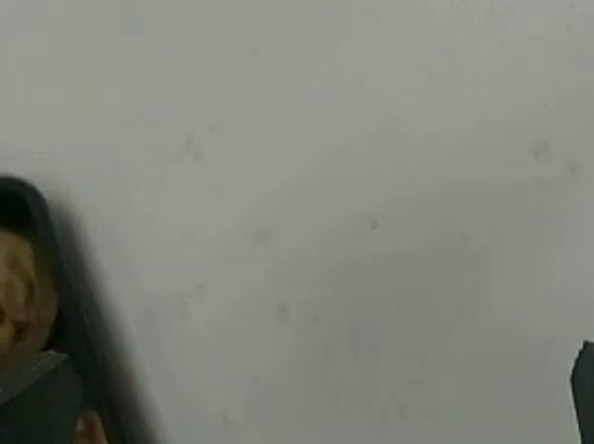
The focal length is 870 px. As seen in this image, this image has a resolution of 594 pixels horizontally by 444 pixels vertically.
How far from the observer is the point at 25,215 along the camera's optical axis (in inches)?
14.89

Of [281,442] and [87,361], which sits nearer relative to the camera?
[281,442]

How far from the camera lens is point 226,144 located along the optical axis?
1.131 feet

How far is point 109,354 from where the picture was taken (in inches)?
13.70

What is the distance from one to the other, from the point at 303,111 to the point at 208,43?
0.06 m

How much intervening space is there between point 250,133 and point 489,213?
0.350 feet

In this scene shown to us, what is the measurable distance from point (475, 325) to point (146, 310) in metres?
0.14

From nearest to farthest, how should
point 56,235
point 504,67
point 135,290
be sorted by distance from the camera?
point 504,67, point 135,290, point 56,235

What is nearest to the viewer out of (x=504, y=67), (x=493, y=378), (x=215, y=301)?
(x=493, y=378)

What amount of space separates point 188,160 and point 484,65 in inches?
4.99

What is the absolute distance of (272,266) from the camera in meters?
0.32

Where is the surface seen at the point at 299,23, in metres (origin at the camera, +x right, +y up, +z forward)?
(0.001, 0.077, 0.341)

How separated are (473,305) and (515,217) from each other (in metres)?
0.03

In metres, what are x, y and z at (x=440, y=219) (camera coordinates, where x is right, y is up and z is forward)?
(0.047, 0.001, 0.283)

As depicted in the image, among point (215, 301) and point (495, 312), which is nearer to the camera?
point (495, 312)

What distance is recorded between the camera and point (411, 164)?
0.969 feet

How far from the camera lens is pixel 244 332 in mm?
315

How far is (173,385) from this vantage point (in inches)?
12.85

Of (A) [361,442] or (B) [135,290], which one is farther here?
(B) [135,290]

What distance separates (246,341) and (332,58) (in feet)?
0.36

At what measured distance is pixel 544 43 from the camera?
0.918ft

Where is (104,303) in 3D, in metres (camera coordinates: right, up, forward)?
(-0.078, -0.033, 0.358)

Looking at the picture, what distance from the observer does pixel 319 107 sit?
1.064 ft
